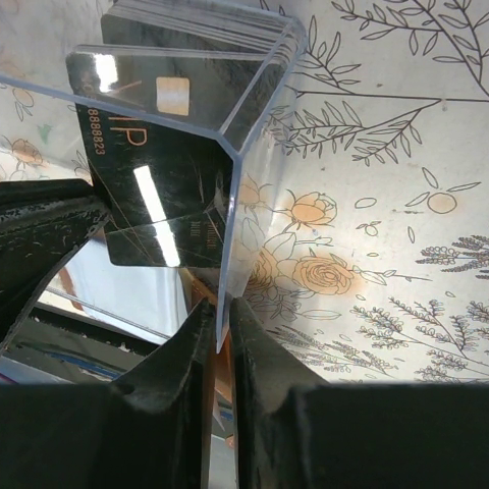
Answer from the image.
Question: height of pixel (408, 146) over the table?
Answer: 0.0cm.

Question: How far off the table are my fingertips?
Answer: 5.2cm.

